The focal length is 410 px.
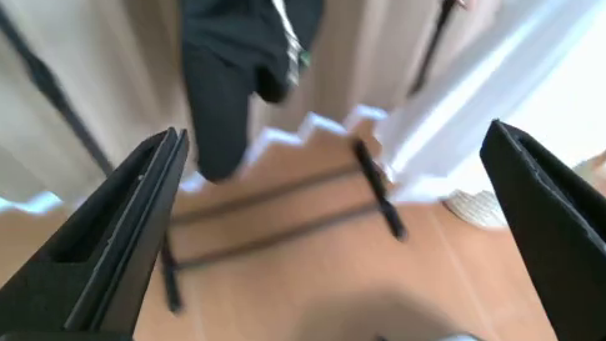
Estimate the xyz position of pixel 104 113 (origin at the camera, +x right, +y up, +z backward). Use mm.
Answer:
(-548, 160, -1124)

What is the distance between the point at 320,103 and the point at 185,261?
719 mm

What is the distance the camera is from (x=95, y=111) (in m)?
1.108

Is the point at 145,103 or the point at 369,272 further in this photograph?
the point at 369,272

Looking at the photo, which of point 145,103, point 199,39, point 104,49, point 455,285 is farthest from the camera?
point 455,285

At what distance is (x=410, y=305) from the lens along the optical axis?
129.9 cm

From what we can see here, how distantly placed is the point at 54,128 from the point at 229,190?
0.582 meters

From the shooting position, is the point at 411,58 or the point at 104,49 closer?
the point at 104,49

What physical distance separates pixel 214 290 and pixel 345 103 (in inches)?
30.26

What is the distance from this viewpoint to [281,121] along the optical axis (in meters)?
1.472

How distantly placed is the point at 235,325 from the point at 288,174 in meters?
0.549

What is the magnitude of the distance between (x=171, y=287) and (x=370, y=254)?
644mm

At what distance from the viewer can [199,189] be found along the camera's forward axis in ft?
4.864

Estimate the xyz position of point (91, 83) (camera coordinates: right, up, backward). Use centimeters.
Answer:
(-52.8, 21.9, -101.4)

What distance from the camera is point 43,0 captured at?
80.1cm

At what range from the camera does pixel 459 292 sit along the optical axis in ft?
4.343

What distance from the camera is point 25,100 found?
1.019 metres

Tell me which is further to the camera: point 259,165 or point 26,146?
point 259,165

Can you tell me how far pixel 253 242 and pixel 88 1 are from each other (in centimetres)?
85.6

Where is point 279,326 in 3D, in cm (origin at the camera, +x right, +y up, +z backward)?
(-7.3, -47.1, -125.9)

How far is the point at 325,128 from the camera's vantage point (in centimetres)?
163.2

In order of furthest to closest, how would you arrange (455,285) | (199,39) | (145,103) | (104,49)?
(455,285) > (145,103) > (104,49) > (199,39)

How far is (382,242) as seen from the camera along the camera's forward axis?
1.402 m
